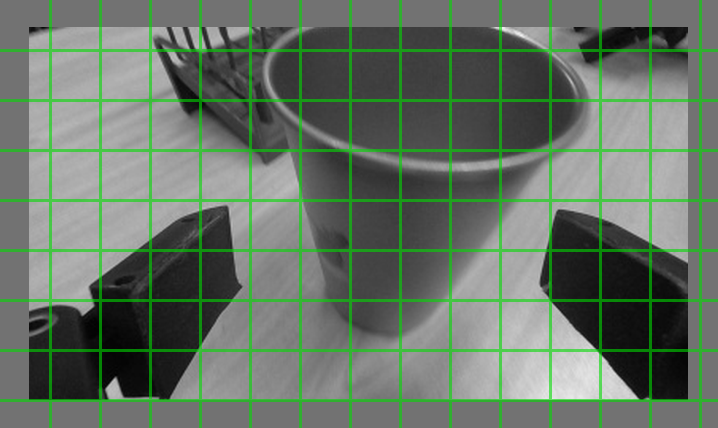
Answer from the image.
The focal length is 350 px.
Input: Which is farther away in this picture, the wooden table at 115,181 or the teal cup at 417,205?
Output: the wooden table
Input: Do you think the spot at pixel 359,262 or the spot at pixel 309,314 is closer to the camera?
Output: the spot at pixel 359,262
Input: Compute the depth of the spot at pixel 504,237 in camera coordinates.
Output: ~19.8 cm
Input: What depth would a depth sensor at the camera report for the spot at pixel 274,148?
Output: ~22.9 cm
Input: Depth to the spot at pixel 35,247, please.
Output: ~18.4 cm
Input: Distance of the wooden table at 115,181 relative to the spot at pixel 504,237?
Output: ~24.3 cm
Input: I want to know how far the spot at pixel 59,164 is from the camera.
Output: ~22.7 cm
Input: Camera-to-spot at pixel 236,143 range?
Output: ~24.6 cm
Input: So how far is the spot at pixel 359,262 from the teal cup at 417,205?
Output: ~3.6 cm
